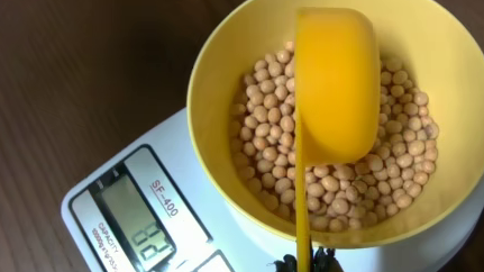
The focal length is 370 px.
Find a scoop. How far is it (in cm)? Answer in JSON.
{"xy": [337, 45], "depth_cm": 12.6}
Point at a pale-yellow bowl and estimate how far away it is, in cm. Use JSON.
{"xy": [421, 34], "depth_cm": 16.1}
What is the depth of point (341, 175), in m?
0.164
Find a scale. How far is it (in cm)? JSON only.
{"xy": [180, 256], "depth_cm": 18.3}
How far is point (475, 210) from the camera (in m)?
0.172
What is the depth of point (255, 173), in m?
0.161
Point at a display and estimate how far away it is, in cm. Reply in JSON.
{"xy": [145, 234], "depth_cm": 18.8}
